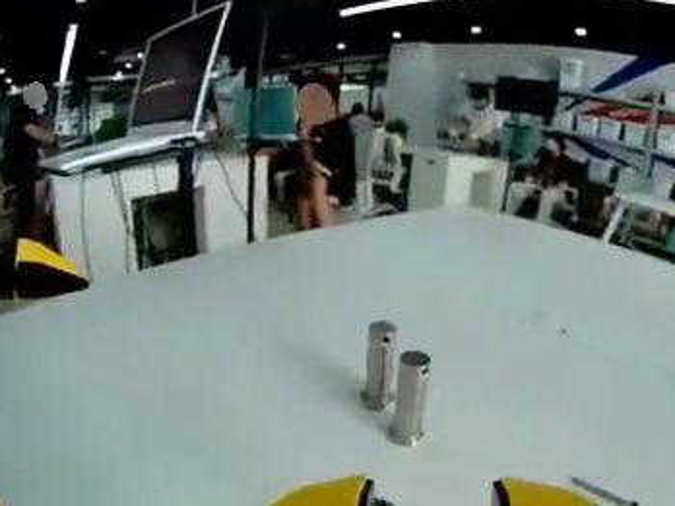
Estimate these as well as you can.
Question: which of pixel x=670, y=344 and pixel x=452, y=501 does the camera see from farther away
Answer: pixel x=670, y=344

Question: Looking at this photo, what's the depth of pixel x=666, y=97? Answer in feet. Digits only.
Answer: 11

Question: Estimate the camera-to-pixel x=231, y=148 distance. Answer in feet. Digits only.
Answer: 7

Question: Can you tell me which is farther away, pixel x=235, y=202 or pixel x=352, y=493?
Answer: pixel x=235, y=202

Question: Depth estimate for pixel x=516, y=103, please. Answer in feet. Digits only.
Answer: 12

